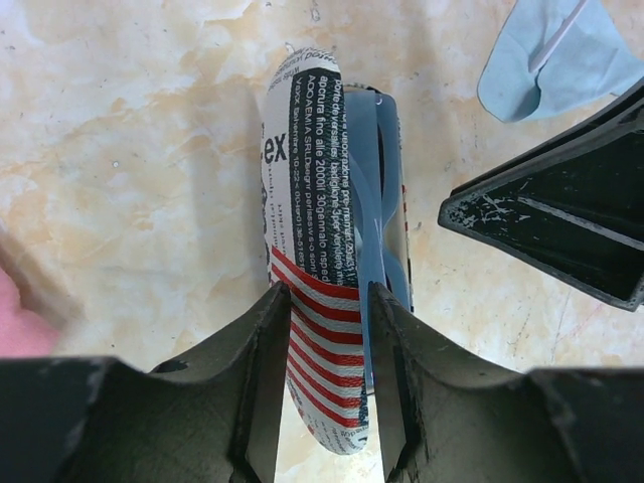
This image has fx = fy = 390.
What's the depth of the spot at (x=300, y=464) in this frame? That's 21.6 centimetres.
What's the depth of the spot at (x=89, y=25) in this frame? That's 16.6 centimetres.
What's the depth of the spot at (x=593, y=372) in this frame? That's 3.3 centimetres.
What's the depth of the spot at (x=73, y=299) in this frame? That's 16.9 centimetres.
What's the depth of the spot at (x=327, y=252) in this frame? That's 13.2 centimetres.
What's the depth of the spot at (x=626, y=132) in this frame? That's 12.4 centimetres.
